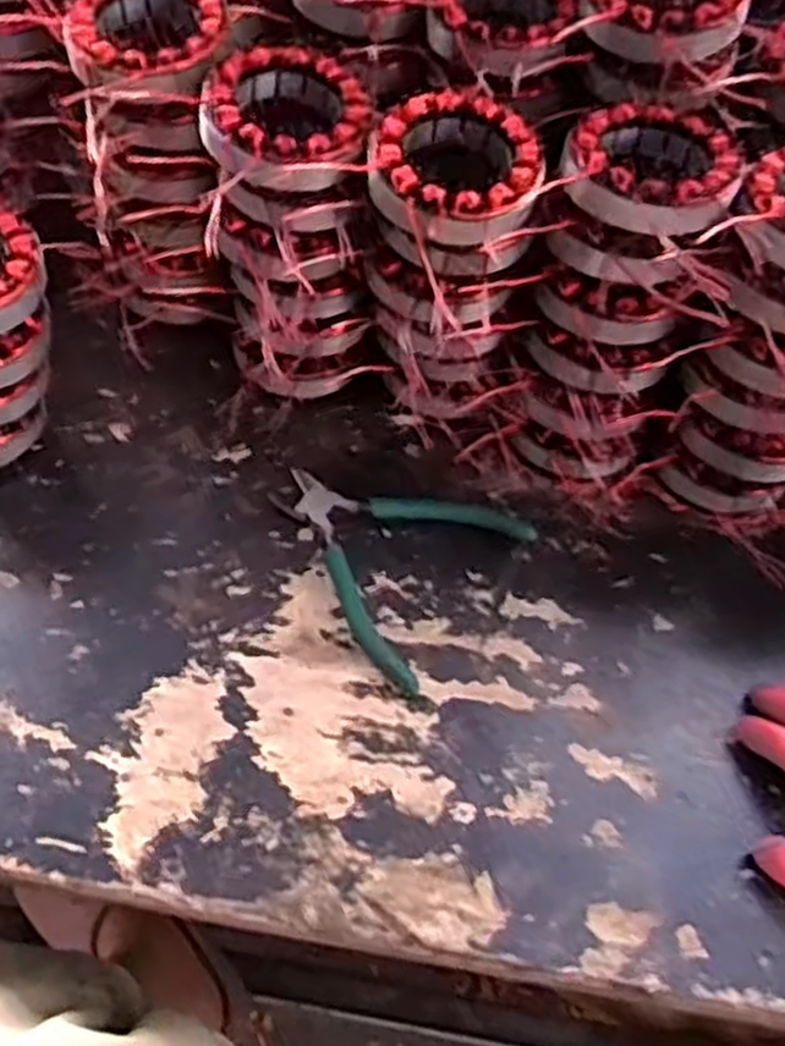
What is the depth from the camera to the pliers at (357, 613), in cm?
56.4
